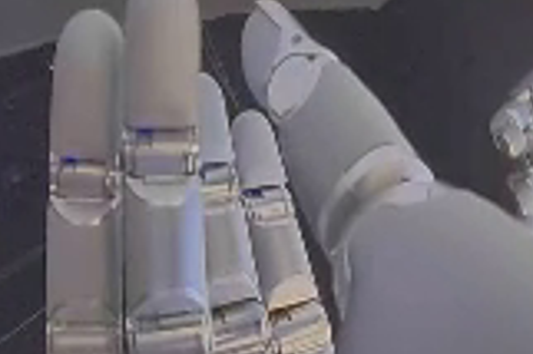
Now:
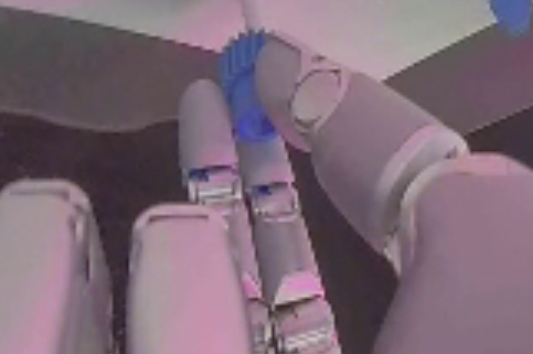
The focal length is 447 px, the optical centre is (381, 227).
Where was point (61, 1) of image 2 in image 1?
out of view
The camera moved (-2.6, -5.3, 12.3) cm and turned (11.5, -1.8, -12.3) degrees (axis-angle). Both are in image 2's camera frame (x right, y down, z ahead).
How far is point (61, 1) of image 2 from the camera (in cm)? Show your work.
Same point in image 1: out of view, so can't triangulate
Depth by eye ≈ 10.8 cm
